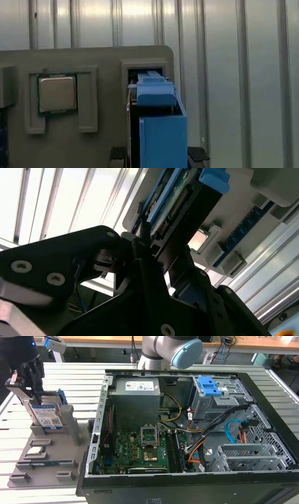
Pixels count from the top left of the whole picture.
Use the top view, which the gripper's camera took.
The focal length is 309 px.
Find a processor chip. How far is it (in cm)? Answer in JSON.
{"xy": [56, 92], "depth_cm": 27.4}
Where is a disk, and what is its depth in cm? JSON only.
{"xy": [161, 139], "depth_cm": 13.2}
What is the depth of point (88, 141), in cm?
28.1
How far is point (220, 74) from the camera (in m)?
0.295
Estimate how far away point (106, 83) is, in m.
0.282
